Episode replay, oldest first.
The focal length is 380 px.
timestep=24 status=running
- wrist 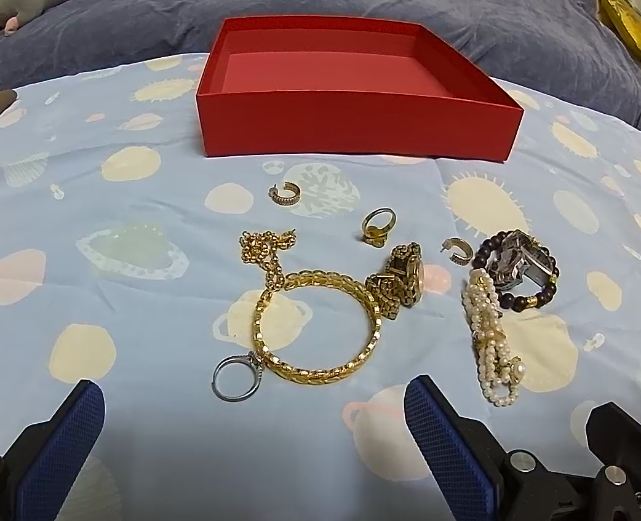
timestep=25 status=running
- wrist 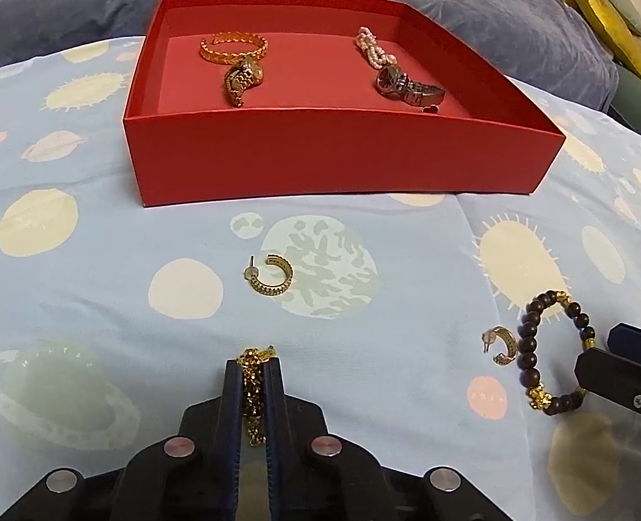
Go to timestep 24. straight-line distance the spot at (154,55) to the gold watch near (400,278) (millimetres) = 840
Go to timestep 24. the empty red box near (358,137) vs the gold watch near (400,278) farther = empty red box
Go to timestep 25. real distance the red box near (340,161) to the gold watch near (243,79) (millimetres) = 119
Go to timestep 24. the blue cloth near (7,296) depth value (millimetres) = 162
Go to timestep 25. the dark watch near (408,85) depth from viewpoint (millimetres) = 262
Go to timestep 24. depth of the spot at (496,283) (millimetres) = 193
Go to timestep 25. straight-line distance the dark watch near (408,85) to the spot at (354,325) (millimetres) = 201
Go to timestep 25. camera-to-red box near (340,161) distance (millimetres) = 172
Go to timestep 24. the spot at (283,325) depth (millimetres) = 172
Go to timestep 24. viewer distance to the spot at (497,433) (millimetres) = 144
